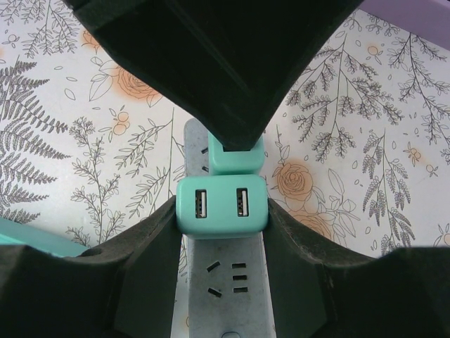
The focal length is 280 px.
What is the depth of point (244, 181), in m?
0.120
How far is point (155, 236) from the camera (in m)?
0.090
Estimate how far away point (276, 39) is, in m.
0.079
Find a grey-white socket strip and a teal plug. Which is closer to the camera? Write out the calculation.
Grey-white socket strip: pixel (230, 304), depth ≈ 15.0 cm
Teal plug: pixel (218, 207), depth ≈ 11.6 cm
Compare the depths: 11.6 < 15.0
Answer: teal plug
